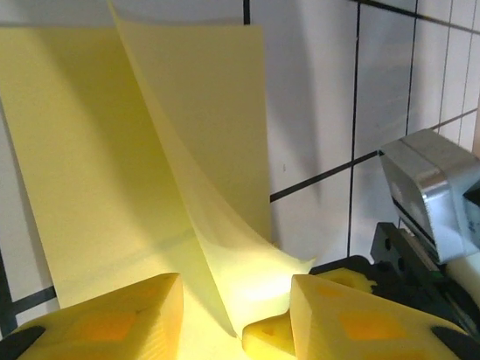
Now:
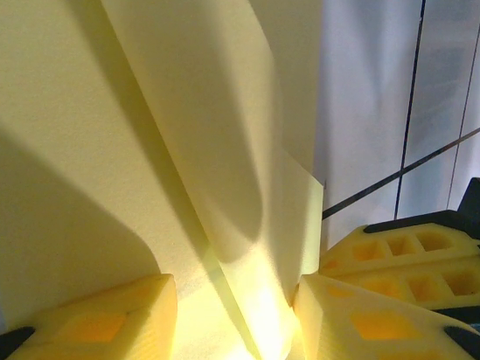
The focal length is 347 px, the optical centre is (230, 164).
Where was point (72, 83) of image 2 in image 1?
[96, 81]
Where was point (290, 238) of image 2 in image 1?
[256, 207]
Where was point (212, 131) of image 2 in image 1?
[192, 118]
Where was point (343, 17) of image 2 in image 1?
[289, 37]
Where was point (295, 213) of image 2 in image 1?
[260, 188]
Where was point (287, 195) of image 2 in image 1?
[252, 173]
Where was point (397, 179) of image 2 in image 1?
[349, 169]
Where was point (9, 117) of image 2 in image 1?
[57, 102]
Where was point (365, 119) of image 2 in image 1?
[315, 116]
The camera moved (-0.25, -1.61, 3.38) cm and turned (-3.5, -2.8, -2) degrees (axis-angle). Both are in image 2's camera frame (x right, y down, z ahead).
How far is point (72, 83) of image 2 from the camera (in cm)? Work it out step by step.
Same point in image 1: (96, 81)
Lens distortion: small
With the camera's turn undone = (96, 81) rotated by (3.5, 2.8, 2) degrees = (116, 56)
Disparity in x = 116 - 72 = 44 px
Pixels from centre = 116 - 230 = -114 px
Depth = (focal length × move right - pixels from centre × move ahead) / disparity = (347 × (-0.25) - (-114) × 3.38) / 44 = (-86.75 - (-385.32)) / 44 = 298.57 / 44 = 6.8 cm
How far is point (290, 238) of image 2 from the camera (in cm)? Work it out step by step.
Same point in image 1: (256, 207)
Lens distortion: small
With the camera's turn undone = (256, 207) rotated by (3.5, 2.8, 2) degrees = (272, 187)
Disparity in y = 187 - 238 = -51 px
Pixels from centre = 187 - 164 = 23 px
Depth = (focal length × move down - pixels from centre × move ahead) / disparity = (347 × (-1.61) - 23 × 3.38) / (-51) = (-558.67 - 77.74) / (-51) = -636.41 / (-51) = 12.5 cm
